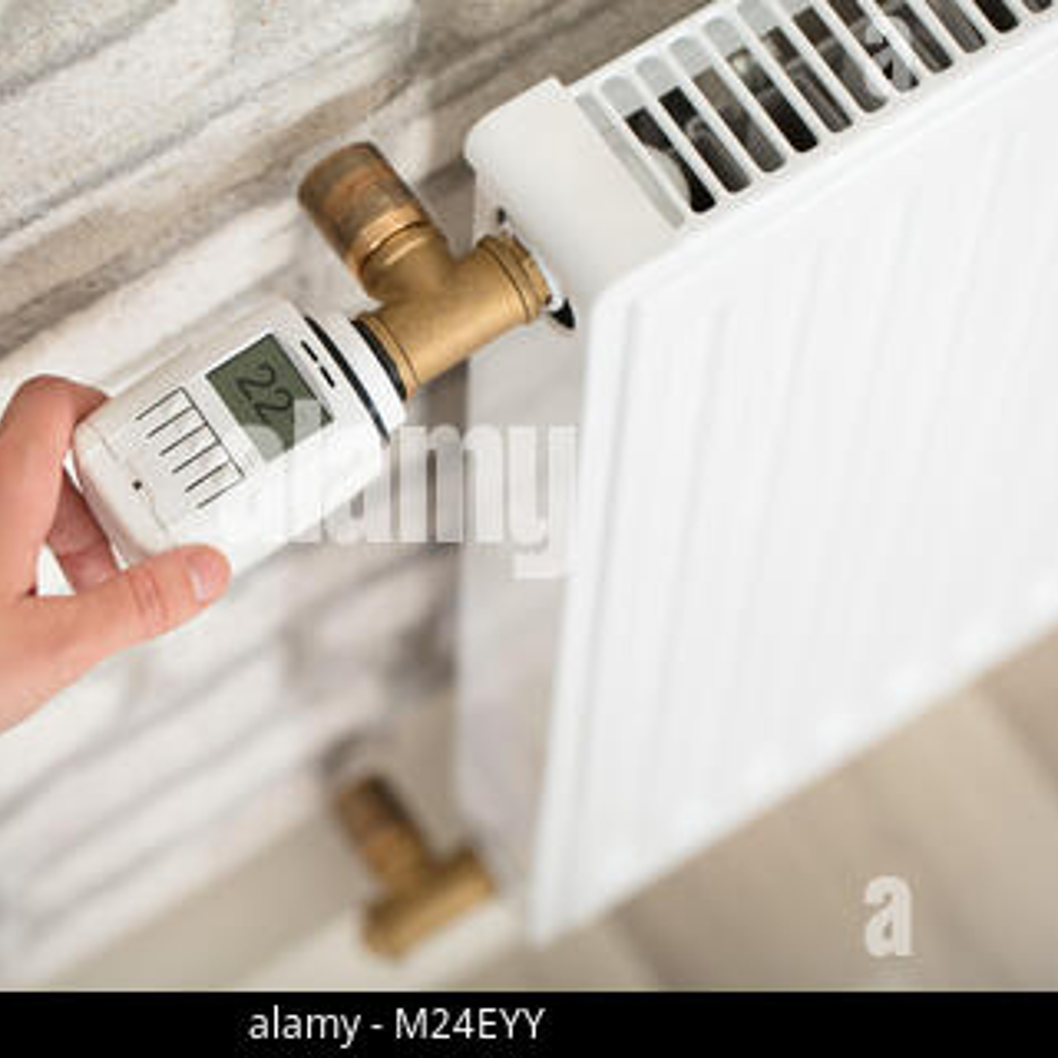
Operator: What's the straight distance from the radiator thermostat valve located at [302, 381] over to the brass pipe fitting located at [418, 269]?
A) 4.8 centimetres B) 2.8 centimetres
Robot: A) 4.8 centimetres
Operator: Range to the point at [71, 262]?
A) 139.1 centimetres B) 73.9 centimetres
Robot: B) 73.9 centimetres
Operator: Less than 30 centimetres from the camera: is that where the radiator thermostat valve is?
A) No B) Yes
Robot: A) No
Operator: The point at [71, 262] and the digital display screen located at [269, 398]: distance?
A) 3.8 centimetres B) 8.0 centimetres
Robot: B) 8.0 centimetres
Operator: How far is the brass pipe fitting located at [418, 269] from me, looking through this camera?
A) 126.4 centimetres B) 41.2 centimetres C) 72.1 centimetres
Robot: C) 72.1 centimetres
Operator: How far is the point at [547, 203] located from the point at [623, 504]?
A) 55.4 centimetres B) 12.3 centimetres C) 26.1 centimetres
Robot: B) 12.3 centimetres
